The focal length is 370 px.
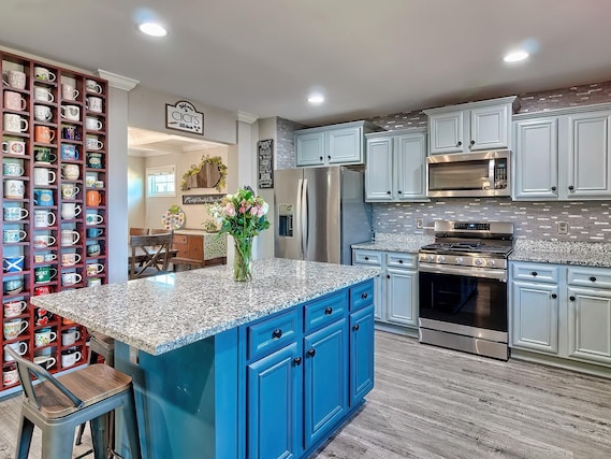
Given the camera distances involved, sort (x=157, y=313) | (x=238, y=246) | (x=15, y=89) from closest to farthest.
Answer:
(x=157, y=313), (x=238, y=246), (x=15, y=89)

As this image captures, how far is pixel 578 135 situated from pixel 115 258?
13.3 ft

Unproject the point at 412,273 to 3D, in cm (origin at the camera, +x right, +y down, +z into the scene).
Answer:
(109, 45, 373)

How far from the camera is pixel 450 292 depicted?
3.43 meters

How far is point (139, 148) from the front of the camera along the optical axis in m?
7.05

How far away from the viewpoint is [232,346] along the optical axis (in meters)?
1.46

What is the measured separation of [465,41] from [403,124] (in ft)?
6.28

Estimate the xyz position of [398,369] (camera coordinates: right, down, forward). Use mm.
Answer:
(774, 1155, 3048)

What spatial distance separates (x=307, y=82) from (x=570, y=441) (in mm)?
3159

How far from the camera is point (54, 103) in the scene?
2.78 meters

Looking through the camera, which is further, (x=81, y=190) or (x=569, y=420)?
(x=81, y=190)

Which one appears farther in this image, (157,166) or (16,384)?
(157,166)

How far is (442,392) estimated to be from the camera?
2637 mm

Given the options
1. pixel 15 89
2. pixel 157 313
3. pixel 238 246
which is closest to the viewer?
pixel 157 313

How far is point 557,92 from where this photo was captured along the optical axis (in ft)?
11.3

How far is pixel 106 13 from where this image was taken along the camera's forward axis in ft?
7.07

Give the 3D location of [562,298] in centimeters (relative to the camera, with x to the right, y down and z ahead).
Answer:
(208, 56, 296)

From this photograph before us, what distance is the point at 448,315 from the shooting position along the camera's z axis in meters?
3.46

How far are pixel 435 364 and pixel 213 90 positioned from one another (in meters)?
3.19

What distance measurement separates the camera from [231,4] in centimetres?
207

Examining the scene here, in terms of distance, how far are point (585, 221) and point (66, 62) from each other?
4.57 m

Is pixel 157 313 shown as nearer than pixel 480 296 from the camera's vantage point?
Yes

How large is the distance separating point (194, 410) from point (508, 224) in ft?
11.2
